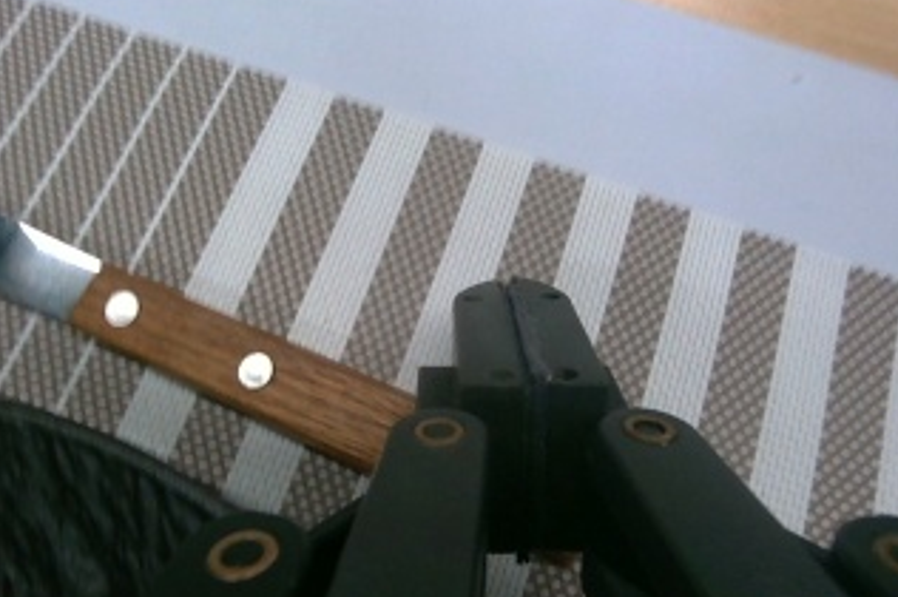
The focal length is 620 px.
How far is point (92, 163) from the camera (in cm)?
12.8
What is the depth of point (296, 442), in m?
0.10
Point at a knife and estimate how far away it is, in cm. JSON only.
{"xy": [333, 407], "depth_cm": 10.3}
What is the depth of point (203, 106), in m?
0.13
